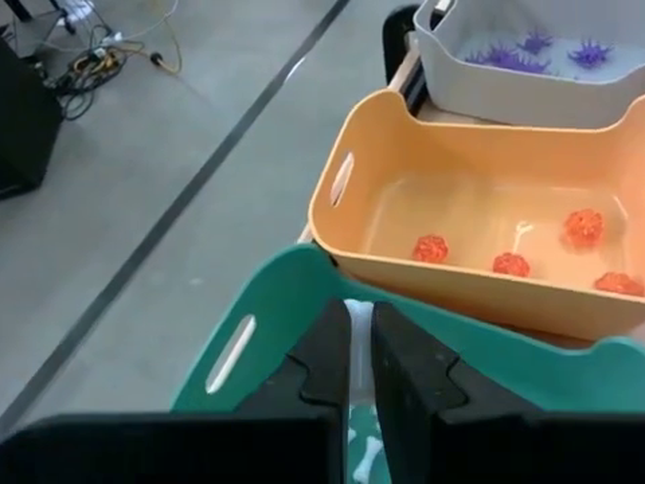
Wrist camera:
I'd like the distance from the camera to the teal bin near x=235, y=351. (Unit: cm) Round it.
Somewhere near 24 centimeters.
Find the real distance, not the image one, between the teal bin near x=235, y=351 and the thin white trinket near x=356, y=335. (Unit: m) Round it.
About 0.17 meters.
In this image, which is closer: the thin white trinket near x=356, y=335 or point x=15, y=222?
The nearer one is the thin white trinket near x=356, y=335.
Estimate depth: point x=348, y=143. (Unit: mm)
The camera is 298 millimeters from point x=348, y=143.
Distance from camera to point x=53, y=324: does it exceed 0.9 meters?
yes
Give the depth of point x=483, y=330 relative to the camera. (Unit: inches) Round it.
It's about 9 inches away.
